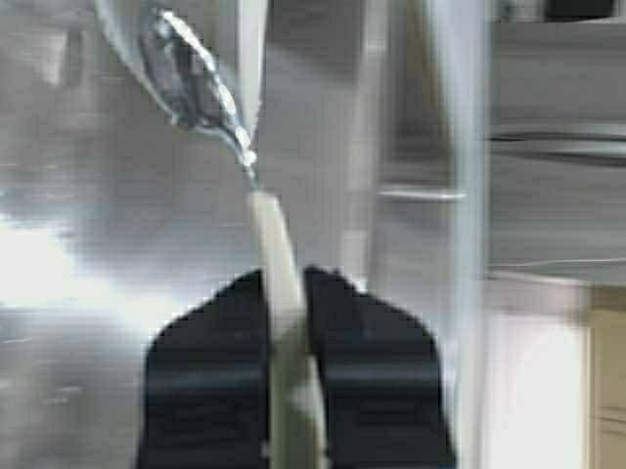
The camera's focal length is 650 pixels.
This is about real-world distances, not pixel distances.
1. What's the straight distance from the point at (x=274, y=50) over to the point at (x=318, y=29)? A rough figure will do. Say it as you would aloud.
three centimetres
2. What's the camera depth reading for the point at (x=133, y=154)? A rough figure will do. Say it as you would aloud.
thirty-six centimetres
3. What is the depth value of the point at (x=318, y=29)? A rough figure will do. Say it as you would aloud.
thirty-seven centimetres
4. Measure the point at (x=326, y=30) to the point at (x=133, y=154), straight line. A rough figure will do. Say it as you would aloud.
thirteen centimetres
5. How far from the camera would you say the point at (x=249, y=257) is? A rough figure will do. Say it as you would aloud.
thirty-five centimetres
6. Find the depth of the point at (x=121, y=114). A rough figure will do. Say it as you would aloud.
thirty-six centimetres
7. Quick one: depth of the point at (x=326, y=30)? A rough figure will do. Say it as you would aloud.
thirty-seven centimetres
